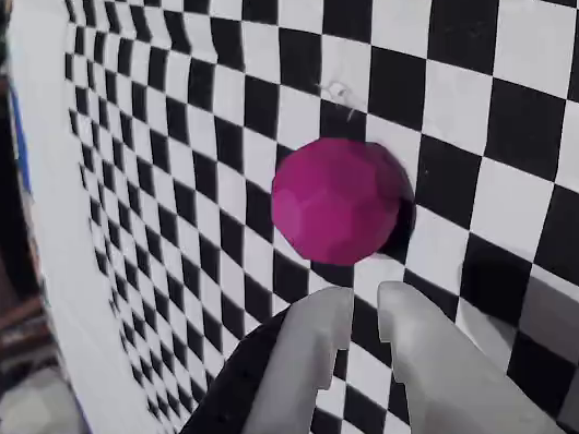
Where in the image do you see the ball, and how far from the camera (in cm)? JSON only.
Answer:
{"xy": [340, 200], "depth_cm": 14.4}

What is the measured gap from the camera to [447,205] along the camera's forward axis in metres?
0.15

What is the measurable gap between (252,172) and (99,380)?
0.43 meters

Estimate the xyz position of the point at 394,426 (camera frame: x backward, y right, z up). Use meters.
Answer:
(-0.197, 0.036, -0.074)

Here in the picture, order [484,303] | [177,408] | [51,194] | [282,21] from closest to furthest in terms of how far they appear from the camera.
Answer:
[484,303] < [282,21] < [177,408] < [51,194]

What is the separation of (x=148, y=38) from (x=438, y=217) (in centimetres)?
17.8

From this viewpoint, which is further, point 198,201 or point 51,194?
point 51,194

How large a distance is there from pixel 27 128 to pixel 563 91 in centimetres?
51.5

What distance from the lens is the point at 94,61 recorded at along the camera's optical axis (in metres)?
0.33

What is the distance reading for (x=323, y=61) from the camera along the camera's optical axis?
174 millimetres

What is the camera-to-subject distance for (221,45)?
0.702 feet

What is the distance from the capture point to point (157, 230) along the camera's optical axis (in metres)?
0.31

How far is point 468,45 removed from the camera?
5.19 inches

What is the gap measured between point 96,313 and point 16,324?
15.97 inches

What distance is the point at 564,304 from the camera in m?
0.13

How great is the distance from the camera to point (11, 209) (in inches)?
31.82

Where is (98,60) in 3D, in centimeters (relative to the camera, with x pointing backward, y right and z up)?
(-32.2, -11.3, 9.0)

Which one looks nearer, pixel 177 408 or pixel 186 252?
pixel 186 252
